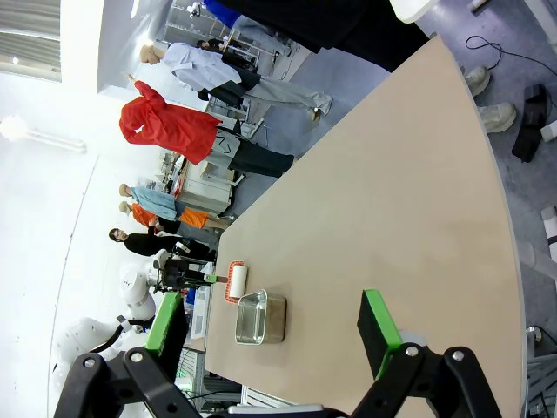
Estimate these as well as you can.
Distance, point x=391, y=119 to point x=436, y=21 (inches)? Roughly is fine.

Point x=391, y=119 and point x=436, y=21 are 65 inches apart.

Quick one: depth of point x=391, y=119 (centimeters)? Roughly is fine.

Along the camera's viewing axis, point x=391, y=119 is 52 centimeters out.

